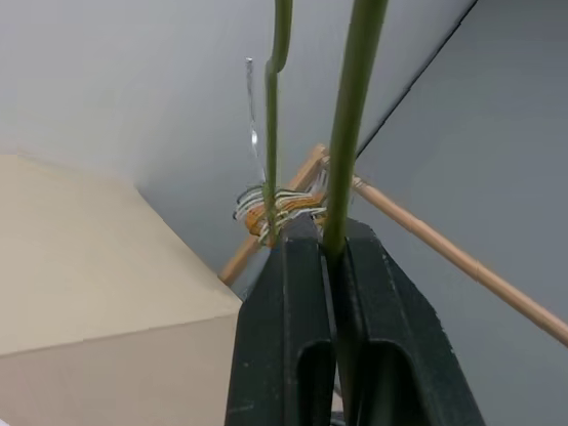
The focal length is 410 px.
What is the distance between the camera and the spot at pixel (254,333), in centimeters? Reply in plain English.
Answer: I'd say 6.3cm.
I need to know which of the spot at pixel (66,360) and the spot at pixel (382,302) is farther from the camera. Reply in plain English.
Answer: the spot at pixel (66,360)
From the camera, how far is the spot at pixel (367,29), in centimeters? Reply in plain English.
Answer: Looks like 6.0cm.
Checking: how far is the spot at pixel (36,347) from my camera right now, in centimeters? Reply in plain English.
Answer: That's 34.8cm.
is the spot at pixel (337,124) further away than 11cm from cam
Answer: no
